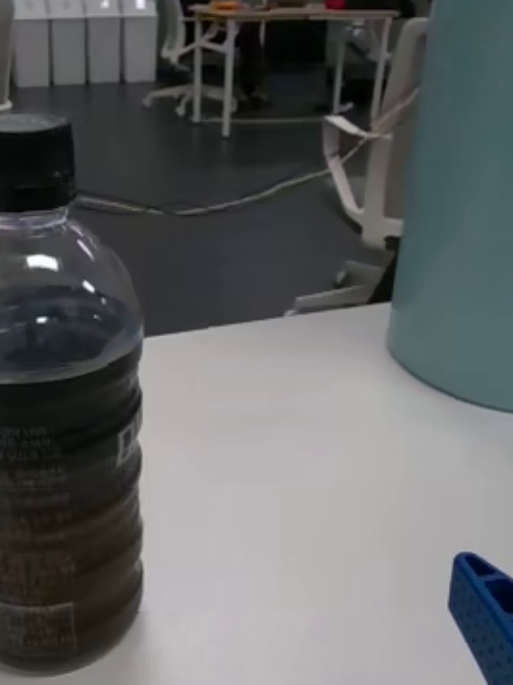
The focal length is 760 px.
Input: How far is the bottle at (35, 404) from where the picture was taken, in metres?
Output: About 0.205 m.
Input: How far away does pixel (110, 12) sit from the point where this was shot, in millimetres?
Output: About 6186 mm.
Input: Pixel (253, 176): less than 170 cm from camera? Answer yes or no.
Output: No.
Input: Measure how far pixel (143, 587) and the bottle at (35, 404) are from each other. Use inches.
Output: About 4.3 in.
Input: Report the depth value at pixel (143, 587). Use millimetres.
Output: About 282 mm.
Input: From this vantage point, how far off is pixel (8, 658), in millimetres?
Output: About 250 mm.
